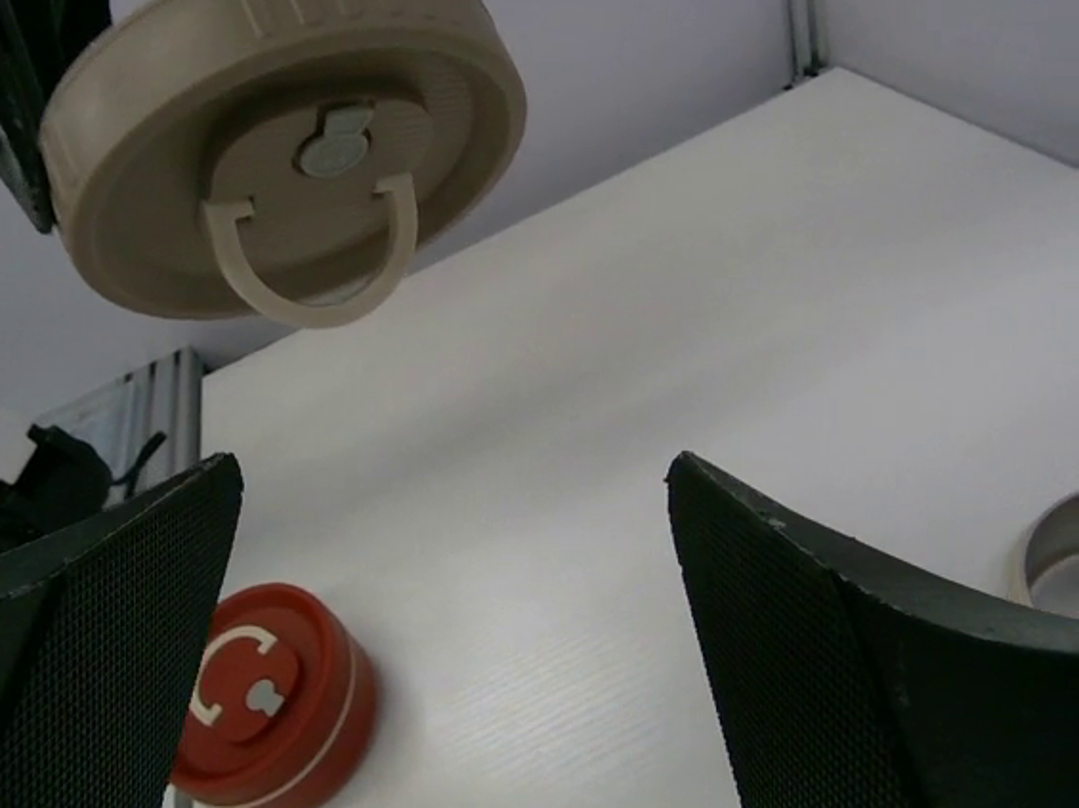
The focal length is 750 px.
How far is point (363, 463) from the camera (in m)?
0.580
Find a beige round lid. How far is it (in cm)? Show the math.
Location: (300, 85)
Endpoints: (71, 257), (488, 17)
Apparent size = √((488 - 71)² + (257 - 17)²) = 481 px
True size ≈ 10.4 cm
Distance from the camera = focal length · true size / apparent size = 750 · 10.4 / 481 = 16.2 cm
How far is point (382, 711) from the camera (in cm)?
42.7
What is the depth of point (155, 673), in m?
0.108
